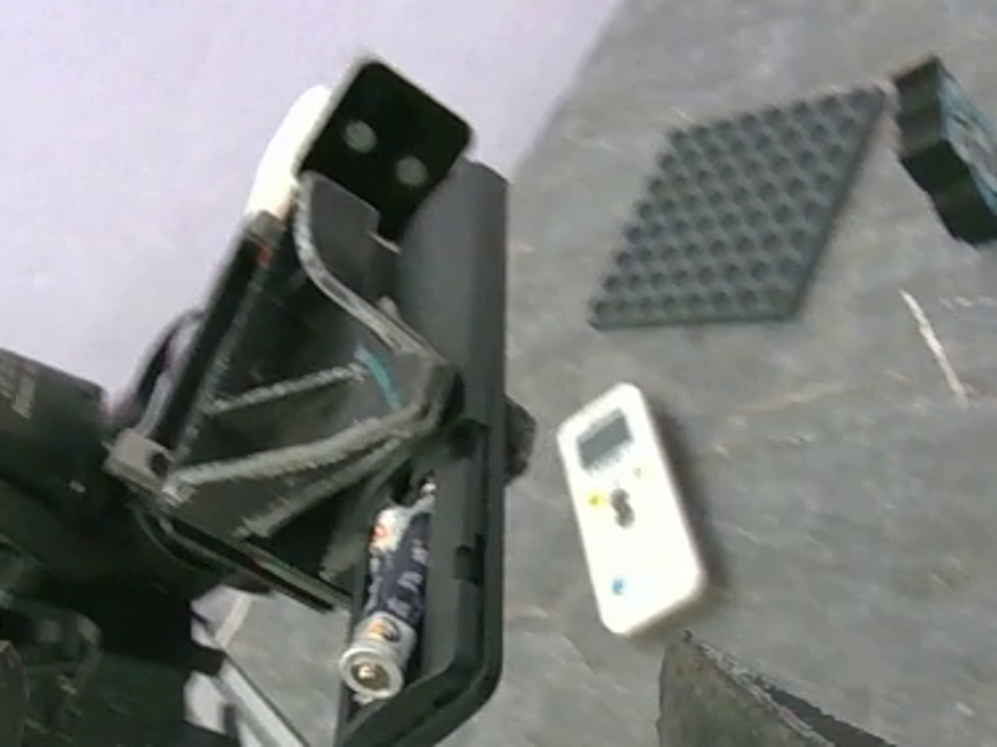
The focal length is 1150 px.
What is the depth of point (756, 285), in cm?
55.1
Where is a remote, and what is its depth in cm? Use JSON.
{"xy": [647, 570], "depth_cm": 49.9}
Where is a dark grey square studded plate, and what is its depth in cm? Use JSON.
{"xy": [756, 171], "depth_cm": 59.1}
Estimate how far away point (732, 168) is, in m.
0.605
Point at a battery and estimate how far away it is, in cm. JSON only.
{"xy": [381, 649], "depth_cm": 18.8}
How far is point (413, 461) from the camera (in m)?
0.215
